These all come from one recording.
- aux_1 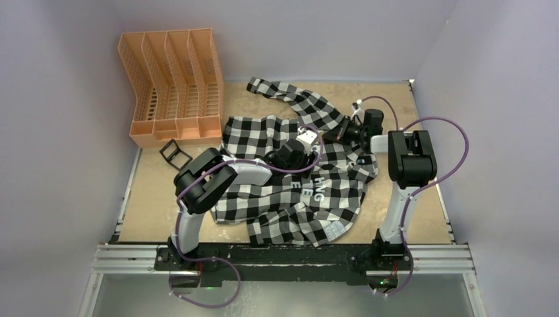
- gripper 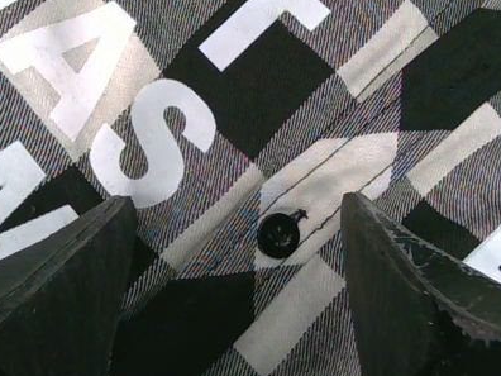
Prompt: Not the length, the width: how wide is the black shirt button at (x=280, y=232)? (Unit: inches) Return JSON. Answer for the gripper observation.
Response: {"estimate_in": 0.5}

